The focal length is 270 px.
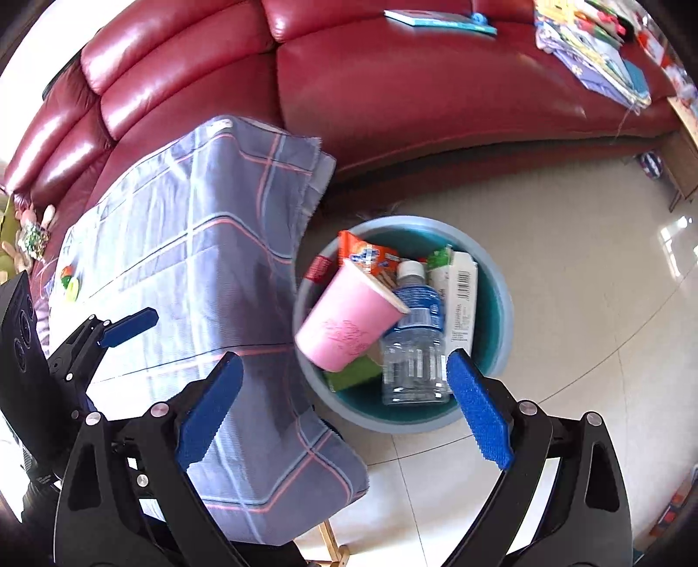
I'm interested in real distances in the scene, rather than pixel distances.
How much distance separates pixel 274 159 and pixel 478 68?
1.535 ft

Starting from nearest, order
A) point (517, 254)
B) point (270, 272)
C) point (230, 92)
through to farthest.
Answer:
1. point (270, 272)
2. point (230, 92)
3. point (517, 254)

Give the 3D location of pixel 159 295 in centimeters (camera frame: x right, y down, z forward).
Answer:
(-21.6, 1.7, 25.9)

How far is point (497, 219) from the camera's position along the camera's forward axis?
695mm

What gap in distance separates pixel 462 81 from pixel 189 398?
59.4cm

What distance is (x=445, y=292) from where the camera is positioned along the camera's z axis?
0.263 metres

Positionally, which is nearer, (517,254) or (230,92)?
(230,92)

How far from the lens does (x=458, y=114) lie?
382mm

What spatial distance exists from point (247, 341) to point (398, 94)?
1.497ft

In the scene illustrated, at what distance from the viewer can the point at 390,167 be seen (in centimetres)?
49.2

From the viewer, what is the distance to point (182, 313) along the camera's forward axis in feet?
0.804

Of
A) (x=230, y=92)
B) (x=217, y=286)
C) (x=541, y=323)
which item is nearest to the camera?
(x=217, y=286)

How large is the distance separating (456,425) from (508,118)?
0.708 metres

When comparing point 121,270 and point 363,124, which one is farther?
point 363,124

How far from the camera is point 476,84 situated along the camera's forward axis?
1.222ft

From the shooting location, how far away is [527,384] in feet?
1.820

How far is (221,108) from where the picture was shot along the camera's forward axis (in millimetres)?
470

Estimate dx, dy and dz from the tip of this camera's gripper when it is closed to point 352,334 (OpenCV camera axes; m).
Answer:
(0.004, 0.005, 0.078)

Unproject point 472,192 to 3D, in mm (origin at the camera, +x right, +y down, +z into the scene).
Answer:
(394, -275, 731)

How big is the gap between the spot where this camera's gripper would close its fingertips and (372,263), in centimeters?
16.0

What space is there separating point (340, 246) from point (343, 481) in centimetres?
31.1

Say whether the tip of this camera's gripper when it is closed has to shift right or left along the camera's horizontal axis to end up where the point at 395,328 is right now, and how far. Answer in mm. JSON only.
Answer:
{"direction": "right", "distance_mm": 45}

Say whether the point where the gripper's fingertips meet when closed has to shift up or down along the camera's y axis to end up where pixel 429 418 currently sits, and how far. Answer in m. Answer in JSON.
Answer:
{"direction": "down", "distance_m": 0.098}

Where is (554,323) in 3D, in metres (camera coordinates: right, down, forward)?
(0.590, 0.118, 0.582)

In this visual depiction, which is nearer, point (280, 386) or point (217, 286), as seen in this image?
point (217, 286)

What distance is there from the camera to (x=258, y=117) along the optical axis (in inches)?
16.83

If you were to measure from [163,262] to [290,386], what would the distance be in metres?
0.223
